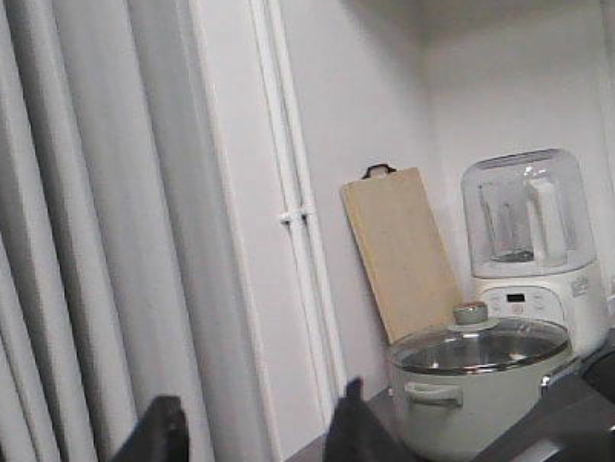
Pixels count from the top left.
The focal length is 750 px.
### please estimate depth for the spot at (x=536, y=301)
134 centimetres

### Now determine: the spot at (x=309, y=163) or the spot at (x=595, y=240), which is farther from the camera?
the spot at (x=595, y=240)

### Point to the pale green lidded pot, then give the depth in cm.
(x=480, y=386), 95 centimetres

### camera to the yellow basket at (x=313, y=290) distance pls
not found

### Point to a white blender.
(x=526, y=252)

